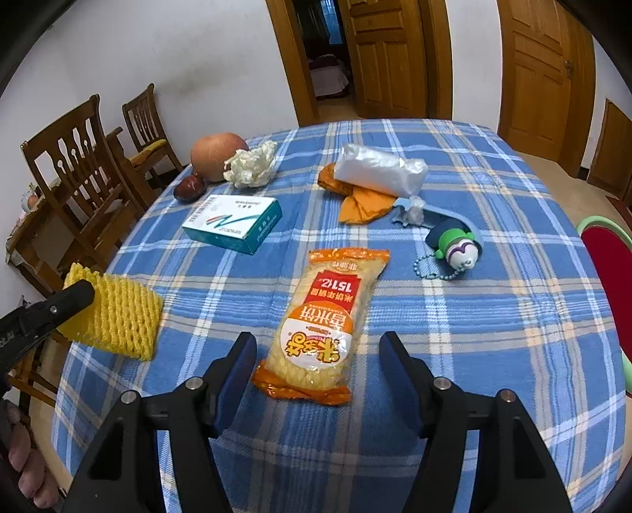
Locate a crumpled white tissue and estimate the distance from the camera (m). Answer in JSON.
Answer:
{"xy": [251, 164], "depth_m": 0.215}

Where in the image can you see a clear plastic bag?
(379, 168)

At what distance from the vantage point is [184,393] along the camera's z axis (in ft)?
0.22

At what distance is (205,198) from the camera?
26.8cm

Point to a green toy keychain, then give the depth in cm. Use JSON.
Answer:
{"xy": [456, 247], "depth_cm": 12.6}

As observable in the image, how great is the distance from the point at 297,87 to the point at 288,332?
153.7 centimetres

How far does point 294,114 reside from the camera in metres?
1.29

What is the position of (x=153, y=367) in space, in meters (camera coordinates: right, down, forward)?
(-0.119, 0.068, 0.139)

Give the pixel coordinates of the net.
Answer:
(119,320)

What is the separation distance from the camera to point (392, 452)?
0.290 ft

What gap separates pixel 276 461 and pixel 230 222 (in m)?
0.17

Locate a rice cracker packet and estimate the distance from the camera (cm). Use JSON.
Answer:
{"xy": [320, 324], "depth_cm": 11.5}

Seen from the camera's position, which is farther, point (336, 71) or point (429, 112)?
point (336, 71)

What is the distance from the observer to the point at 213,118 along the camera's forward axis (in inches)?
52.00

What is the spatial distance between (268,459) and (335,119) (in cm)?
244.3

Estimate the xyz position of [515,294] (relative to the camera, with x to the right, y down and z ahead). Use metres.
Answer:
(0.131, 0.014, 0.120)

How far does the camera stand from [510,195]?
17.3 cm

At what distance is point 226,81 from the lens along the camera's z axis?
1.09 metres

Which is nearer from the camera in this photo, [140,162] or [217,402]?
[217,402]

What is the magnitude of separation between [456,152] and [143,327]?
36.5cm

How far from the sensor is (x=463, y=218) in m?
0.15

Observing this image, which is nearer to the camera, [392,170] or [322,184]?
[392,170]
